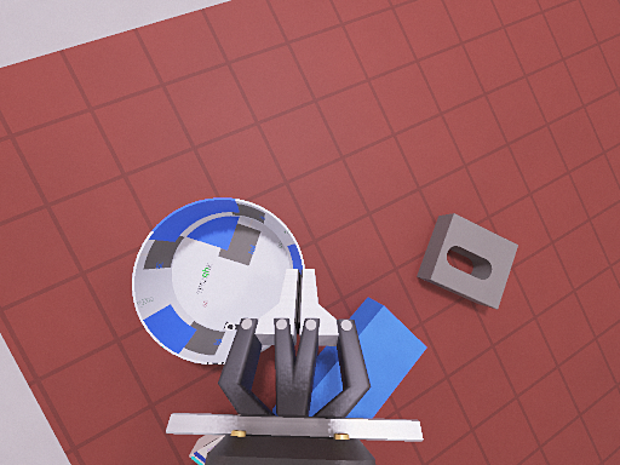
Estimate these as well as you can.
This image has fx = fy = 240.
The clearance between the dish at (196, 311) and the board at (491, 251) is 102 mm.
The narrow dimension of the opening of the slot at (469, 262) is 17 mm.
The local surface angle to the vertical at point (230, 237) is 90 degrees.
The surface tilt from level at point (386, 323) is 0 degrees.
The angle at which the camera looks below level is 80 degrees.
